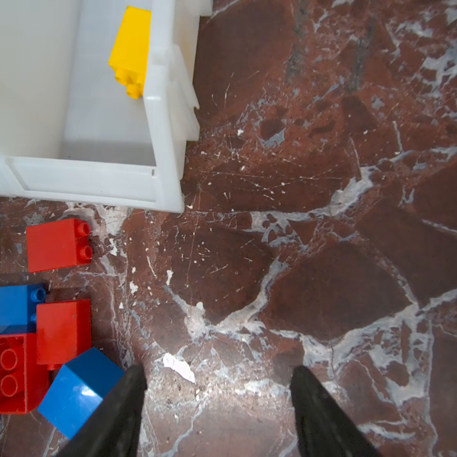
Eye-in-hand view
Operator: In an unaltered print of this photo, which half, left or right, should you tell a friend to check for the red lego @ (57, 242)?
Robot: Left.
Operator: Were the red lego @ (57, 242) exchanged with an item placed at the very middle of the picture, in which direction, right or left, would the item be carried?
Robot: Left.
Operator: Which direction, left or right, would the blue lego @ (88, 376) travel in this view if relocated to the gripper's other side?
Robot: Right.
Operator: Which way should the camera pan to bring the blue lego @ (88, 376) to the middle of the frame: left or right?
Robot: Left.
